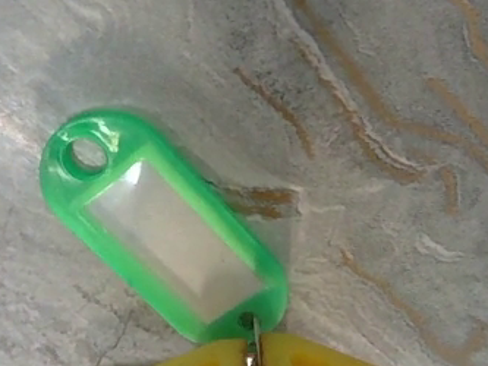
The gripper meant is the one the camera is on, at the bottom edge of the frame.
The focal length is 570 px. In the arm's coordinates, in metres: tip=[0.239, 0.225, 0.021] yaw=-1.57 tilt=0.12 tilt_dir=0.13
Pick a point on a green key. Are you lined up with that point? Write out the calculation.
Green key: at (167, 234)
Going straight down, the gripper lands at: (256, 334)
Error right in the image ~ -0.015 m
Error up in the image ~ 0.020 m
Image right, in the arm's axes = (cos(yaw), sin(yaw)) = (cos(-1.57), sin(-1.57)) = (0.001, -1.000)
Image up, in the arm's axes = (-sin(yaw), cos(yaw)) = (1.000, 0.001)
Move = error right * image right + error up * image up = -0.015 * (0.001, -1.000) + 0.020 * (1.000, 0.001) = (0.020, 0.015) m
Goal = tip + move = (0.239, 0.225) + (0.020, 0.015) = (0.259, 0.240) m
Length of the move = sqrt(0.020**2 + 0.015**2) = 0.025 m
Lined up (within 0.02 m)? 0.025 >= 0.02, so no
